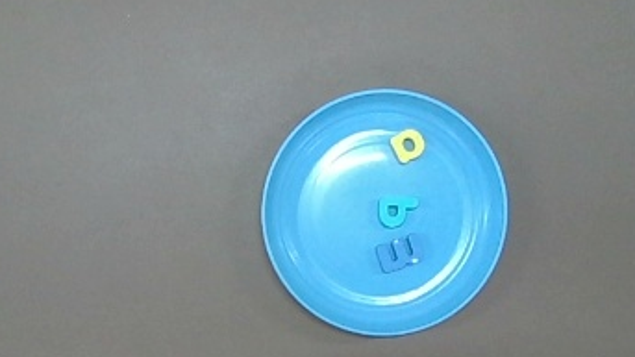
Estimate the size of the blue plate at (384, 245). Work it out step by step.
Actual span: about 19.7 cm
Opposite edges: (298, 126), (471, 299)
Span in pixels = sqrt((471 - 298)^2 + (299 - 126)^2) = 245 px
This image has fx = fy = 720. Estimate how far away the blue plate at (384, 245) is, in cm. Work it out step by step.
Depth = focal length * actual span / span in pixels = 720 * 19.7 / 245 = 57.9 cm
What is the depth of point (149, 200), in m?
0.596
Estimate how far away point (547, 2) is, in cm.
58.7
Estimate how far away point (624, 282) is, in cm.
60.1
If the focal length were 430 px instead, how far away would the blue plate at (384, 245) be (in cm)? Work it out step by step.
Depth = focal length * actual span / span in pixels = 430 * 19.7 / 245 = 34.6 cm
